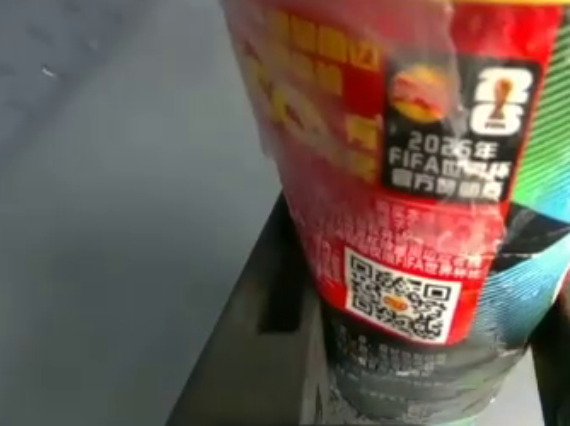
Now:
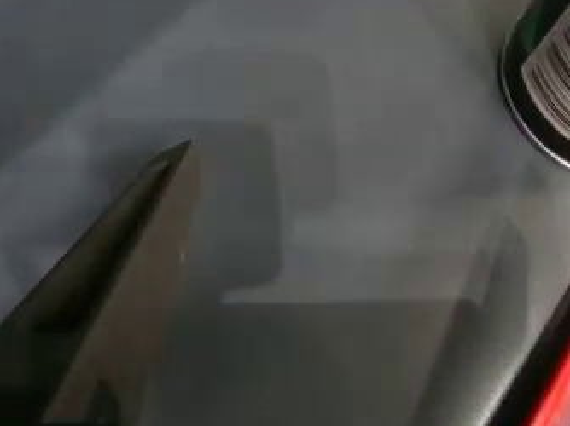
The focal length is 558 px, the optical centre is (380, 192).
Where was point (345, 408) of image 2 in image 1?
out of view
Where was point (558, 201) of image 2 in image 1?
out of view
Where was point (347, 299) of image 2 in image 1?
out of view
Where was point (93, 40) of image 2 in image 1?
out of view
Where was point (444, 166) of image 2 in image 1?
out of view
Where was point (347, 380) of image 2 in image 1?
out of view
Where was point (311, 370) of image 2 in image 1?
out of view
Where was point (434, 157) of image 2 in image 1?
out of view
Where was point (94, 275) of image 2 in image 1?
on the gripper
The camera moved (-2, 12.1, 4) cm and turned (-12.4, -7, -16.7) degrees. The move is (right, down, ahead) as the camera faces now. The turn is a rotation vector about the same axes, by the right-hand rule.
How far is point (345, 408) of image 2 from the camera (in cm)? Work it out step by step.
In image 1: out of view, so can't triangulate
Depth by eye ≈ 12.7 cm
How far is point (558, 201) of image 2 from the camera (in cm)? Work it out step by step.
In image 1: out of view, so can't triangulate
Depth by eye ≈ 15.2 cm
